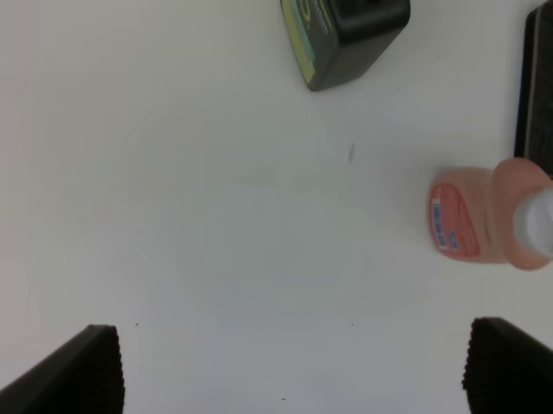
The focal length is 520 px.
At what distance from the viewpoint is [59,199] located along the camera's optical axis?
0.888 feet

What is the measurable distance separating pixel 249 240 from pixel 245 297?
0.031 metres

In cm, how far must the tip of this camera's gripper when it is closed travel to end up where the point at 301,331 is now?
16.0

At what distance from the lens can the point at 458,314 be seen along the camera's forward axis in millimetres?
291

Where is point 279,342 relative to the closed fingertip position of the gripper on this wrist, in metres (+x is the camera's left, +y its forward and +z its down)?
(0.004, 0.155, 0.041)

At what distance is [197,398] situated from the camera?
0.272 m

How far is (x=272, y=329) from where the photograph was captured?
0.278 metres

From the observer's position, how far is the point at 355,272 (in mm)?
286

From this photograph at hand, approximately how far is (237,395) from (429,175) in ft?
0.522

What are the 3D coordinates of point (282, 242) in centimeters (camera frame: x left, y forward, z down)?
(-0.1, 28.2, 1.8)

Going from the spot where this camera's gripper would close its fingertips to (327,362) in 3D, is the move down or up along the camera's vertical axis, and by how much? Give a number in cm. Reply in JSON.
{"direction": "down", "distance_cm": 5.2}

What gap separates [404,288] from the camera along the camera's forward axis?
288 mm

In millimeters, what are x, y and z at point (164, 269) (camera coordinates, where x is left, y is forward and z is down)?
(61, 274, 31)

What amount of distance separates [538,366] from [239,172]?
207 mm

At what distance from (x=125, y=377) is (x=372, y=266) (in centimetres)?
19.4

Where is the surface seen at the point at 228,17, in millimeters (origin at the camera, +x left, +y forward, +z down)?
(29, 293, -107)

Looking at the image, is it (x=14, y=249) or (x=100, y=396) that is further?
(x=14, y=249)

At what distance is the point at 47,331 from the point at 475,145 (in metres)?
0.251

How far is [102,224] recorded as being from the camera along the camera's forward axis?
273 millimetres

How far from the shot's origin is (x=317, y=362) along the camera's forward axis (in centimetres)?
28.1

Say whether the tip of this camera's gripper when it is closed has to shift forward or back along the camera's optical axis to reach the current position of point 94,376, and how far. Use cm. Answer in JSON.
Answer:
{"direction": "back", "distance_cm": 2.6}

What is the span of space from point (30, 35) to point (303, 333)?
8.39 inches

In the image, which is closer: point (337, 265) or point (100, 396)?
point (100, 396)

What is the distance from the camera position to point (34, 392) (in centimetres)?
8.9
